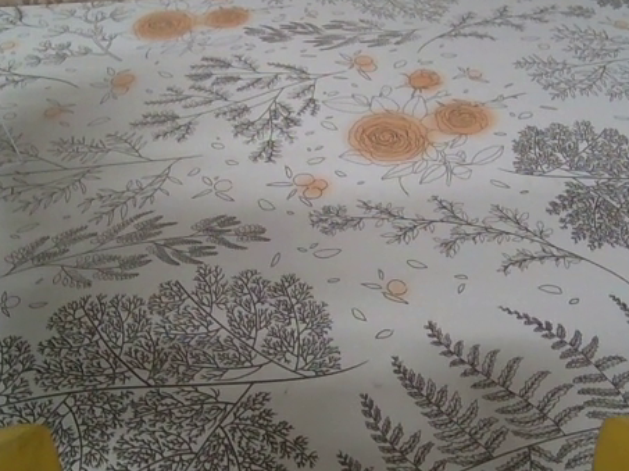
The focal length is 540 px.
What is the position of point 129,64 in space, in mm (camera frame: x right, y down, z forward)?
(-109, -101, 321)

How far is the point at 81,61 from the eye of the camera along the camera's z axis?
325 mm

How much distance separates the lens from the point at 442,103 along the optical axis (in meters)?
0.288

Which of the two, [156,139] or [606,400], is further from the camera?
[156,139]

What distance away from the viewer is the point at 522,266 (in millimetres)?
214

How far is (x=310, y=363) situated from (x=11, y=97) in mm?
235

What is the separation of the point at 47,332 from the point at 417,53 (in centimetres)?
24.8

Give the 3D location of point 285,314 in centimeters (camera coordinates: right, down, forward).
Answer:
(-1.1, 2.9, 20.2)

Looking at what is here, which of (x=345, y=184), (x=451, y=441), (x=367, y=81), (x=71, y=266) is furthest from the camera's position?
(x=367, y=81)

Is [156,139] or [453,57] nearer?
[156,139]

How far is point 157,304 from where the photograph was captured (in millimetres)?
206

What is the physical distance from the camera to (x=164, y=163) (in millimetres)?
261

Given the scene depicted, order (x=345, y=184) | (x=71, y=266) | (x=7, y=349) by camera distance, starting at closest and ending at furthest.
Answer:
(x=7, y=349) < (x=71, y=266) < (x=345, y=184)

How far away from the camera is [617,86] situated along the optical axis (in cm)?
29.6

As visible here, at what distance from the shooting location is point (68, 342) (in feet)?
0.643

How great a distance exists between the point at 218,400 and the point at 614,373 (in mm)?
135

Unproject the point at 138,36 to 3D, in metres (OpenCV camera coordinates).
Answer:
(-0.112, -0.126, 0.344)

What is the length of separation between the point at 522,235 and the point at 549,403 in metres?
0.074

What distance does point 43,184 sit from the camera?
0.253 metres

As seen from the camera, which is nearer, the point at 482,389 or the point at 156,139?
the point at 482,389

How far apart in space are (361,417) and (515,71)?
22.6 cm

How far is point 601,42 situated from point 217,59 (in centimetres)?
23.4

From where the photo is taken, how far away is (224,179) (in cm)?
25.1
